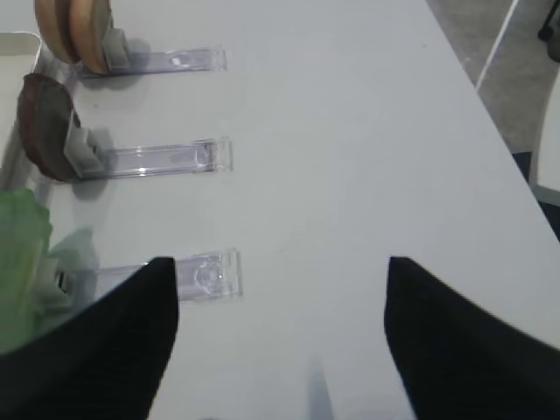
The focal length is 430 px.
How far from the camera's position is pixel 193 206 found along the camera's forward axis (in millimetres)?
382

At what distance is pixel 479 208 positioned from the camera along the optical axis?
38.5 cm

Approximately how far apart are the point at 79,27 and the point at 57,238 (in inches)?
7.92

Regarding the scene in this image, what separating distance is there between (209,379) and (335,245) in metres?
0.143

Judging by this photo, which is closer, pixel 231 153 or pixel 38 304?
pixel 38 304

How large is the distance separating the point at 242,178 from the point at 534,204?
266 millimetres

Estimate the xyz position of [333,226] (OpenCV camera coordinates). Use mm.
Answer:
(45, 26, 372)

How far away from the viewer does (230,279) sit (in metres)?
0.341

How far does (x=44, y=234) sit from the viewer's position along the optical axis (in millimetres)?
321

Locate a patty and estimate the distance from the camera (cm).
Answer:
(43, 126), 33.3 cm

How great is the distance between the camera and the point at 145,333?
9.7 centimetres

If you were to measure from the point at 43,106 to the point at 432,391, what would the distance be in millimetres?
346

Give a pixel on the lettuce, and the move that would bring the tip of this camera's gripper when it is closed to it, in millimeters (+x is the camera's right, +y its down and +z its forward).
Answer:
(18, 262), offset (-173, 19, 161)

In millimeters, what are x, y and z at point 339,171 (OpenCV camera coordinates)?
(54, -24, 408)

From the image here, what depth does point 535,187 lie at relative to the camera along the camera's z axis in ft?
1.608

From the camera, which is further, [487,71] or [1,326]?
[487,71]

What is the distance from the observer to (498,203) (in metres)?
0.389

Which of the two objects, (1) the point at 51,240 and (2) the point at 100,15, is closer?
(1) the point at 51,240

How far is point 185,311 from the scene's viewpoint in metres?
0.325
